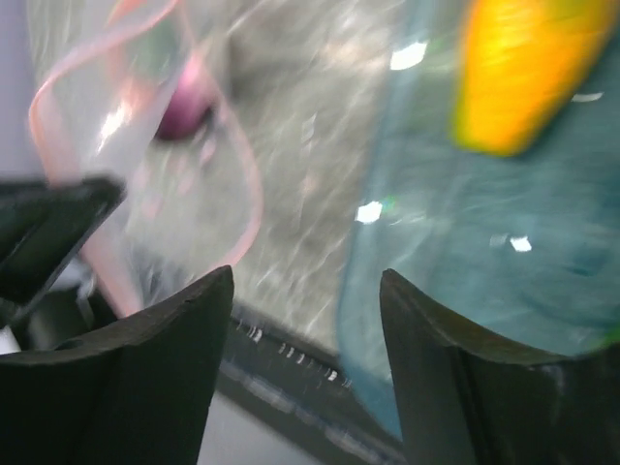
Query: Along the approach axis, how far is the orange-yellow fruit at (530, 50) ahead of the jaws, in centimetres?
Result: 10.0
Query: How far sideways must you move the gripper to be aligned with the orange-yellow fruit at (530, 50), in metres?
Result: 0.106 to the right
